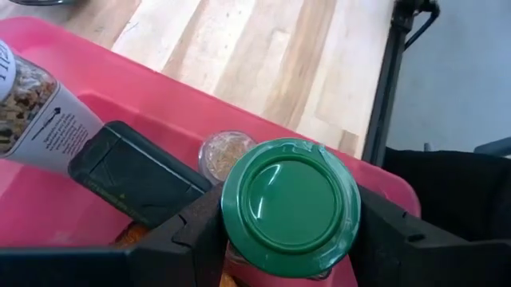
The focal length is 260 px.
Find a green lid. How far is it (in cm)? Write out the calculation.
Location: (290, 205)
Edge pixels: (221, 204), (360, 211)
Size in pixels = √((360 − 221)² + (211 − 204)²) = 139 px
True size ≈ 4.4 cm
Depth = focal length × true size ÷ size in pixels = 260 × 4.4 ÷ 139 = 8.2 cm
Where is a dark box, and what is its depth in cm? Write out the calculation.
Location: (136, 172)
Edge pixels: (117, 208), (159, 147)
Size in pixels = √((159 − 117)² + (208 − 147)²) = 74 px
True size ≈ 3.0 cm
Depth = focal length × true size ÷ size in pixels = 260 × 3.0 ÷ 74 = 10.5 cm
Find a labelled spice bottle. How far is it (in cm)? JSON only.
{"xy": [32, 112], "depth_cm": 11.1}
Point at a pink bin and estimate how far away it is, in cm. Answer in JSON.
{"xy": [160, 104], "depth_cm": 20.2}
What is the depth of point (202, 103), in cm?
20.9
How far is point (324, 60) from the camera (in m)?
0.244
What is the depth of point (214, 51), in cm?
22.3
